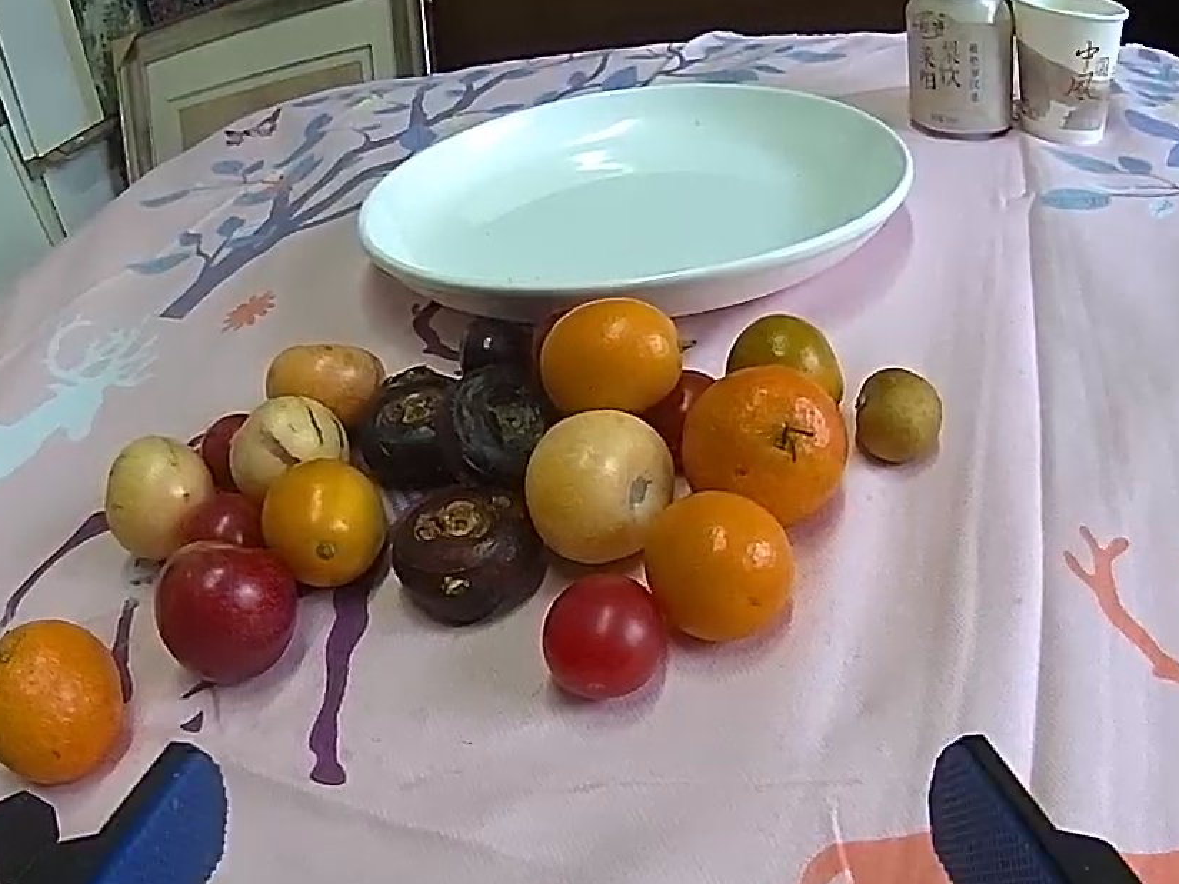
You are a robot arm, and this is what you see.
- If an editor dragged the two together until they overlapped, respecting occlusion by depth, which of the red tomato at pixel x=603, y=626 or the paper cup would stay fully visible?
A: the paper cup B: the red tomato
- B: the red tomato
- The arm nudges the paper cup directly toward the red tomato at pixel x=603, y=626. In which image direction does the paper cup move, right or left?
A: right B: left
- B: left
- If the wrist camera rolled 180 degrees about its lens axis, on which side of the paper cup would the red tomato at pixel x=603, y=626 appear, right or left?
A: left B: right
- B: right
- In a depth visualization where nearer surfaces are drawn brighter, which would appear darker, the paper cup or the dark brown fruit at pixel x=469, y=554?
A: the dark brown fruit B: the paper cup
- B: the paper cup
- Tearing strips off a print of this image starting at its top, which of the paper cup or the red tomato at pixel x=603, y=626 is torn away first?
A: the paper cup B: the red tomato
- A: the paper cup
